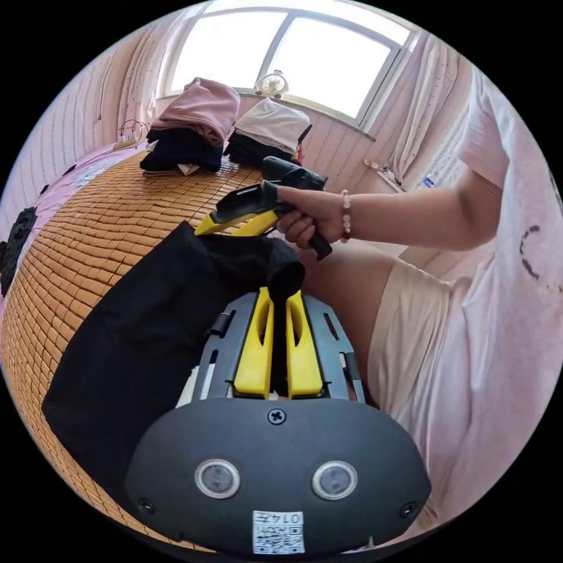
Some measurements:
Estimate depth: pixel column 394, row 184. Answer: 1118 millimeters
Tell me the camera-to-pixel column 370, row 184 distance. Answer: 1393 millimeters
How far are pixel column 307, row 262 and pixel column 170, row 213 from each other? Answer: 328 millimeters
